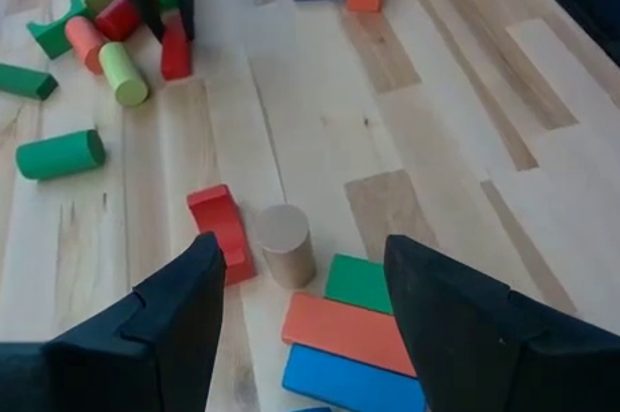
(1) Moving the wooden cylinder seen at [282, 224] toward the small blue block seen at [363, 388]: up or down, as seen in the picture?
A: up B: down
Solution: B: down
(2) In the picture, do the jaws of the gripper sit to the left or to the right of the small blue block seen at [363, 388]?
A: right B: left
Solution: B: left
